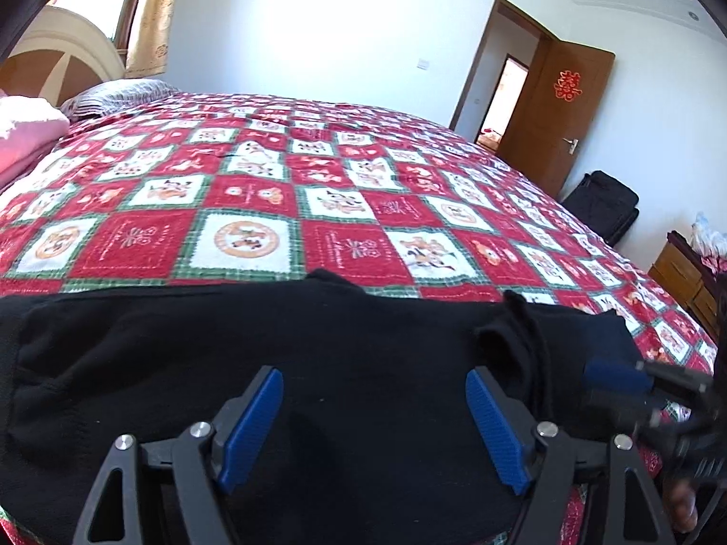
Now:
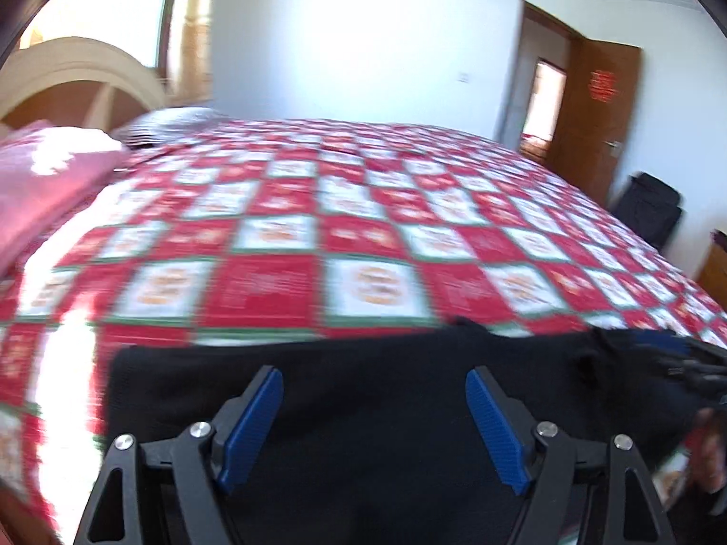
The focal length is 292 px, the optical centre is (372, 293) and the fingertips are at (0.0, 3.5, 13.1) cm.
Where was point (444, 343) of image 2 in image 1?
[287, 296]
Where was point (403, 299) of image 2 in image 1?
[268, 253]
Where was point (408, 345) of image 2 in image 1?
[242, 295]
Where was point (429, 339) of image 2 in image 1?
[270, 290]
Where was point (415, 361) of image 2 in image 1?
[247, 314]
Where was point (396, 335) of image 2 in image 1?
[237, 285]
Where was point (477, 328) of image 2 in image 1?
[345, 286]
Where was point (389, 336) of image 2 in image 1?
[229, 286]
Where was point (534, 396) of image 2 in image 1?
[410, 373]
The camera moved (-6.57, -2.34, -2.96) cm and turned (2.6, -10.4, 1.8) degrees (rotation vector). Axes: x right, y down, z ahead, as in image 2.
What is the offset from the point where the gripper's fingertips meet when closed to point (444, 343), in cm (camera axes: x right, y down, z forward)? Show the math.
In image 1: (287, 296)
Lens distortion: small
With the camera's turn undone = (287, 296) rotated by (-2.6, 10.4, -1.8) degrees = (342, 311)
Shift in x = 342 - 444 = -102 px
Pixels from centre = 342 - 372 = -30 px
Depth = (focal length × move right - pixels from centre × move ahead) / shift = (292 × (-6.57) - (-30) × (-2.96)) / (-102) = (-1918.44 - 88.8) / (-102) = -2007.24 / (-102) = 19.7 cm
Right of the camera ≈ 5.0 cm
Down from the camera ≈ 3.5 cm
From the fingertips = (right, down, depth) - fingertips = (5.0, 3.5, 19.7) - (0.0, 3.5, 13.1) = (5.0, 0.0, 6.6) cm
Between the fingers? no
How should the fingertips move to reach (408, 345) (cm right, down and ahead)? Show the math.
In image 1: (242, 295)
Lens distortion: too large to triangulate
Estimated depth ≈ 18.6 cm
Right of the camera = (x - centre x) × depth / focal length = (408 - 372) × 18.6 / 292 = 2.3 cm
Down from the camera = (y - centre y) × depth / focal length = (345 - 293) × 18.6 / 292 = 3.3 cm
From the fingertips = (right, down, depth) - fingertips = (2.3, 3.3, 18.6) - (0.0, 3.5, 13.1) = (2.3, -0.2, 5.5) cm
Between the fingers? no
